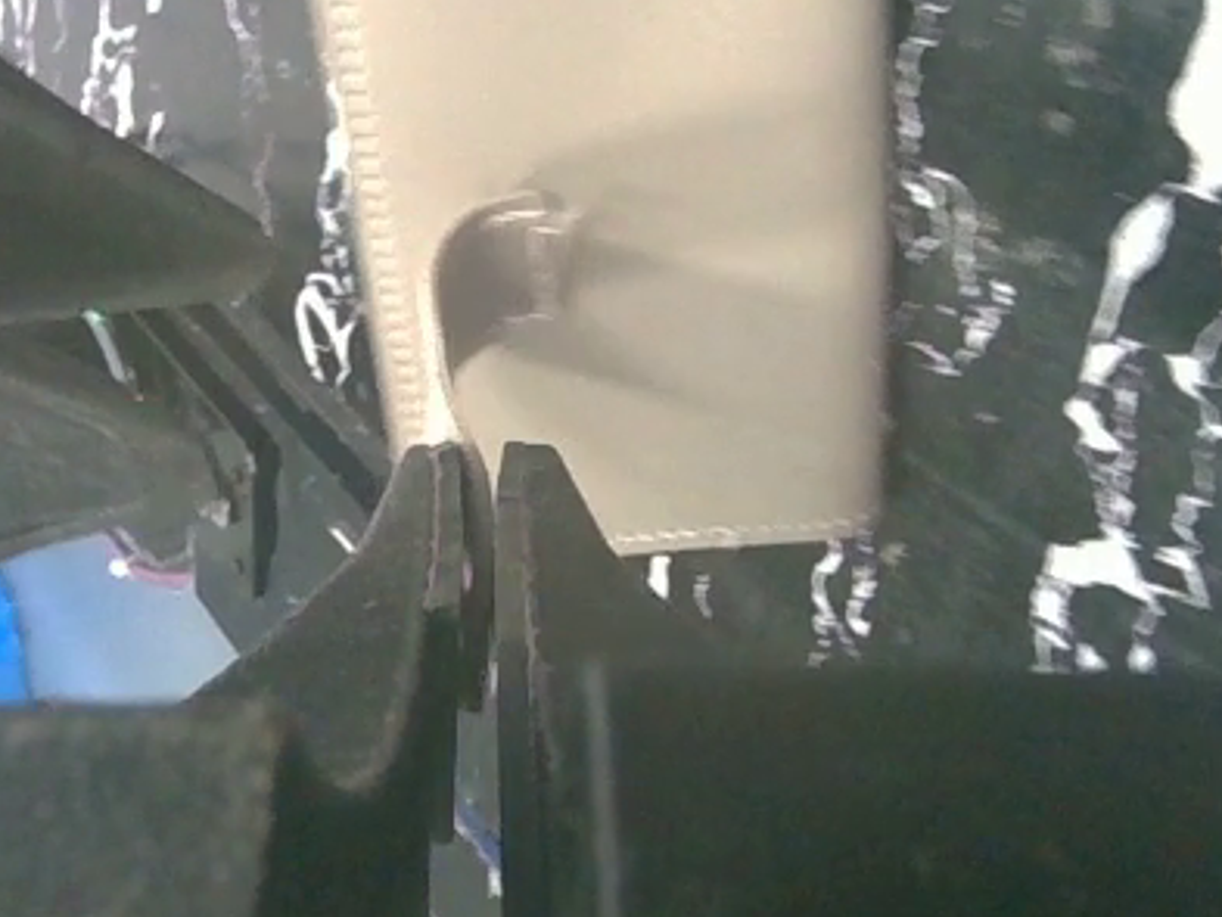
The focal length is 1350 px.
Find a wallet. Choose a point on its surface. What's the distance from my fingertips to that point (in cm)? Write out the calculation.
Where the fingertips would meet: pixel (489, 476), depth ≈ 14.9 cm
Wallet: pixel (598, 17), depth ≈ 17.9 cm
Ahead = object depth − fingertip depth = 17.9 − 14.9 = 3.0 cm
Right of the fingertips ≈ 1.4 cm
Down from the fingertips ≈ -5.7 cm
Straight-line distance = √(ahead² + right² + down²) = √(3.0² + 1.4² + (-5.7)²) = 6.6 cm
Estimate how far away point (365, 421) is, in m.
0.36
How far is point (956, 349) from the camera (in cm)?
19.8
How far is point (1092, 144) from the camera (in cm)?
17.2
